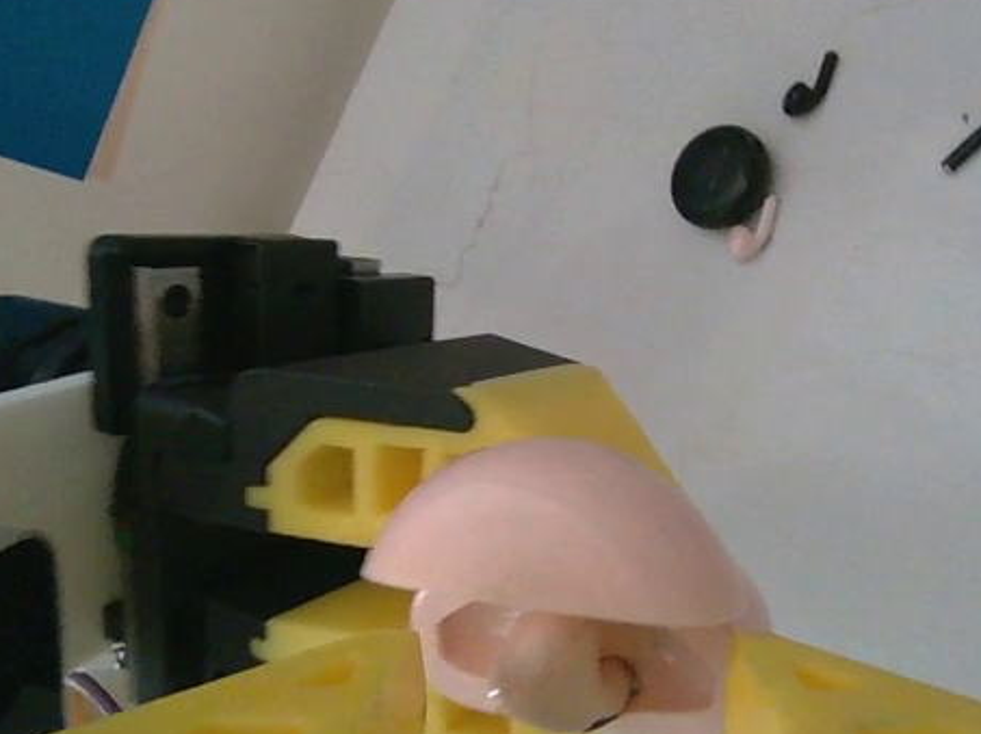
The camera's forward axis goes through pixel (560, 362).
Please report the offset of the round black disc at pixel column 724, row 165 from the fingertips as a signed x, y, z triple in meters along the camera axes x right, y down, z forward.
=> [0.073, -0.124, 0.293]
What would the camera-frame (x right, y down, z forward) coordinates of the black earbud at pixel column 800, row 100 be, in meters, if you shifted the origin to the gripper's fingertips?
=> [0.105, -0.151, 0.285]
